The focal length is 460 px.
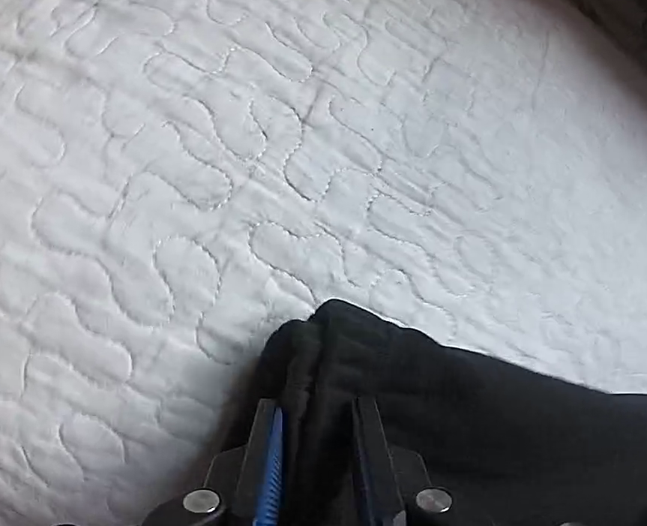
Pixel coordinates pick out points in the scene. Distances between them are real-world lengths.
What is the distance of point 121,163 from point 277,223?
2.26 inches

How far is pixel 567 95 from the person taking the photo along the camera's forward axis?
0.246 metres

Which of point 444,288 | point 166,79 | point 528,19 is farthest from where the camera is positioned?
point 528,19

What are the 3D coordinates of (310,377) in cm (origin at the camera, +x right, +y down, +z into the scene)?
(-0.4, 3.5, 13.8)

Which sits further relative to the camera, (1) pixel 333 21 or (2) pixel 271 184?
(1) pixel 333 21

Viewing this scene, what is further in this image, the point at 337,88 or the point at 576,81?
the point at 576,81

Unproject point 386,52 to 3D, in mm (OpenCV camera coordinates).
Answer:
(29, -97, 197)

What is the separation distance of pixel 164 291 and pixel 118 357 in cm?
2.5

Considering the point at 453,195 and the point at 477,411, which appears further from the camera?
the point at 453,195

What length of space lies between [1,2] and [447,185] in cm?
21.3

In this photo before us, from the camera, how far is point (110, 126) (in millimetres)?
141

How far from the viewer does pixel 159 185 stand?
143 mm

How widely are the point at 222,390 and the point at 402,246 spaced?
0.086 metres

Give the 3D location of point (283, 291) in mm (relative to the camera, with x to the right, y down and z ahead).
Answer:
(-13, 9, 154)

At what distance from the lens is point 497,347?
183 mm

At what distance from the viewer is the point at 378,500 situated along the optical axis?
7.5 cm

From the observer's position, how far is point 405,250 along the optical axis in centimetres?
17.6

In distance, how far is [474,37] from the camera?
0.226 m

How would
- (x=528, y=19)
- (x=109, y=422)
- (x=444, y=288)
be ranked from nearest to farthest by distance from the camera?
(x=109, y=422) < (x=444, y=288) < (x=528, y=19)

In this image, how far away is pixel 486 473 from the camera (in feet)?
0.520

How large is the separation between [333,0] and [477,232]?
0.127 m

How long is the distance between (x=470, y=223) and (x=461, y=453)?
0.095 meters

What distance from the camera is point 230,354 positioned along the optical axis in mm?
143
